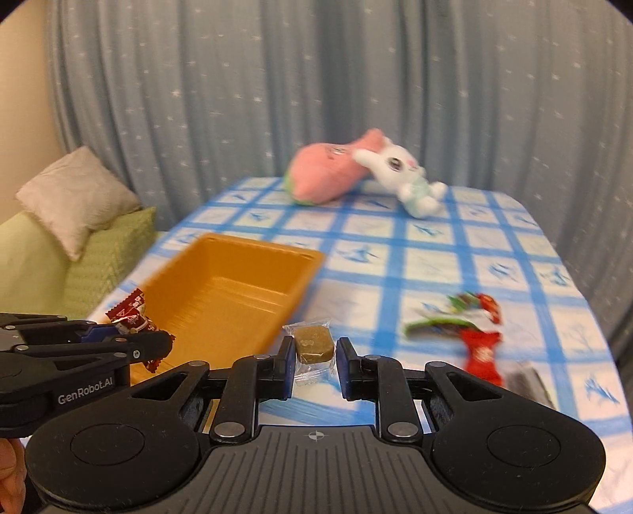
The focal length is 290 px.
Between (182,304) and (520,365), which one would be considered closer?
(520,365)

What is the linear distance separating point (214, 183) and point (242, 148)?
188mm

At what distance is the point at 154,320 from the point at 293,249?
21.8cm

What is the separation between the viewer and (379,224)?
0.564 meters

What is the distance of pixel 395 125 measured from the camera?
0.672 m

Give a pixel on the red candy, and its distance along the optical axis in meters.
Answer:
(133, 316), 0.175 meters

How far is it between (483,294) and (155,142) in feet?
3.902

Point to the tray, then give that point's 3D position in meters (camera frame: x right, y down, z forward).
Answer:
(237, 285), at (-0.118, 0.017, 0.441)

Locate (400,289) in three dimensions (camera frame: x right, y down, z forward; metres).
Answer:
(0.121, 0.022, 0.408)

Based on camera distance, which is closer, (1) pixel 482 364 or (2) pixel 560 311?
(1) pixel 482 364

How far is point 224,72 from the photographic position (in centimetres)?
72.0

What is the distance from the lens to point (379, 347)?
0.331 meters

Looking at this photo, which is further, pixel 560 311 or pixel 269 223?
pixel 269 223

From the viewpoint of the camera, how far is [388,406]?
0.067 meters

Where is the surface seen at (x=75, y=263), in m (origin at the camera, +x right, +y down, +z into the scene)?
(-0.890, -0.039, 0.829)

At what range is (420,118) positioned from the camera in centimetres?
66.9

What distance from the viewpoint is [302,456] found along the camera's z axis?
0.049m

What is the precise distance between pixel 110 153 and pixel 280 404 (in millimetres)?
1314

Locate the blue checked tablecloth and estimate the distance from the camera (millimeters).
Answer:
(435, 269), 434 millimeters

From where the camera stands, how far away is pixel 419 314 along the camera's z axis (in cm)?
36.6
